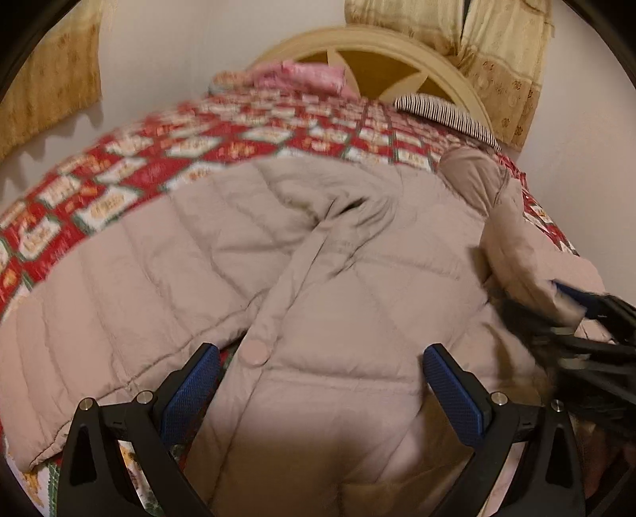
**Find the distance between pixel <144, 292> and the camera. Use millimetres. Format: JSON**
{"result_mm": 126}

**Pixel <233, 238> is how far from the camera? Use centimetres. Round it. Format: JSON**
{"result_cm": 17}

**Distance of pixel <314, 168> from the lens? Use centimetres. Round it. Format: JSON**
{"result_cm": 25}

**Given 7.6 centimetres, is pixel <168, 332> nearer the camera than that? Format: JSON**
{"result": false}

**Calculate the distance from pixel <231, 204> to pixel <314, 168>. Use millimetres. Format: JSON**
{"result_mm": 105}

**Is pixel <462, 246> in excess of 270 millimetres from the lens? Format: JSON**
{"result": false}

